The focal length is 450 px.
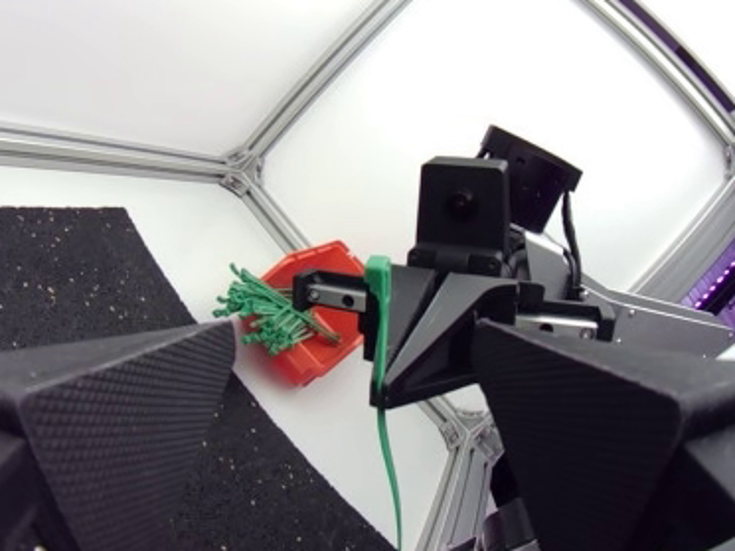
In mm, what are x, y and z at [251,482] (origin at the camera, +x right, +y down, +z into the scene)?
(-111, 209, 401)

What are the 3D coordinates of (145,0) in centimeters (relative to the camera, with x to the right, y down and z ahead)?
(-27.1, -32.3, 41.8)

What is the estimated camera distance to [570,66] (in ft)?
2.23

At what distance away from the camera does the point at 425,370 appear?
16.3 cm

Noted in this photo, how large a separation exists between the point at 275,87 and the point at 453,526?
2.611 ft

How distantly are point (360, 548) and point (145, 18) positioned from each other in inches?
26.66

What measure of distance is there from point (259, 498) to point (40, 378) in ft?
1.36

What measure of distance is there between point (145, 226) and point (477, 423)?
2.124ft

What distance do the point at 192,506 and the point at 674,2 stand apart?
897 mm

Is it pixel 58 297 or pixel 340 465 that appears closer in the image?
pixel 58 297

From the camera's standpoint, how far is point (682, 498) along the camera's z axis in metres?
0.04

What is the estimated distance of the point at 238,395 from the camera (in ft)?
1.57

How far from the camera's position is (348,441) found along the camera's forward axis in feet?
1.92

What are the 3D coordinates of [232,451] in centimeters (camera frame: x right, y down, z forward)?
(-13.3, 18.1, 41.4)

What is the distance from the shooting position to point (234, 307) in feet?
1.45

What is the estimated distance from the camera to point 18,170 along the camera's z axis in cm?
41.7

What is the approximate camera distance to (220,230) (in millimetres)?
723

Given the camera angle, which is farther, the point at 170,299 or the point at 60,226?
the point at 170,299

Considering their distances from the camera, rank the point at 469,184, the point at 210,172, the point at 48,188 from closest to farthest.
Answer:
the point at 469,184, the point at 48,188, the point at 210,172

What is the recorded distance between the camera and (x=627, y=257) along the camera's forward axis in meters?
0.70

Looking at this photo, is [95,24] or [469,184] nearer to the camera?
[469,184]

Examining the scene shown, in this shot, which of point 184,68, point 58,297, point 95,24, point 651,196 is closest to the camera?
point 58,297

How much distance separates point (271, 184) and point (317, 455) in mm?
566
